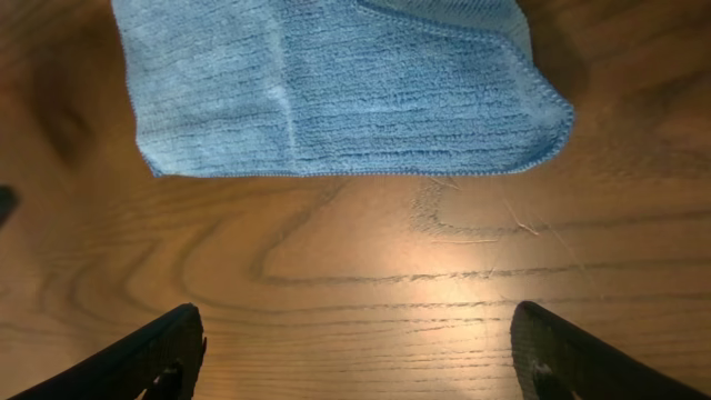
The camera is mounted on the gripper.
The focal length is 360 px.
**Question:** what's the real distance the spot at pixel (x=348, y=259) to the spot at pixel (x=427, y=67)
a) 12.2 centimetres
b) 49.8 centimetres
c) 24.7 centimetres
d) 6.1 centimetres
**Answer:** a

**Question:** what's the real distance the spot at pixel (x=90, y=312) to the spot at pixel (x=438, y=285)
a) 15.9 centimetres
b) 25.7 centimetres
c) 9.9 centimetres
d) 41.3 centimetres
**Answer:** d

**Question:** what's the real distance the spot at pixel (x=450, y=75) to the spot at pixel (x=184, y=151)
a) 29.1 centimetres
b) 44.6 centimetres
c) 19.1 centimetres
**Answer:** c

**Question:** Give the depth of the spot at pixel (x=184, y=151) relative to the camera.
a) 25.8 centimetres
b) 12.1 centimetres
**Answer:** a

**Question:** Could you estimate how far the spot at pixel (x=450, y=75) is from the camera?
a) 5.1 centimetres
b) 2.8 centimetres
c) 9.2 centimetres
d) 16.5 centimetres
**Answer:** d

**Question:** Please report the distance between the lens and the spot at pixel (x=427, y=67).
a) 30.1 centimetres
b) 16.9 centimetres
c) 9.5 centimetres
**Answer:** b

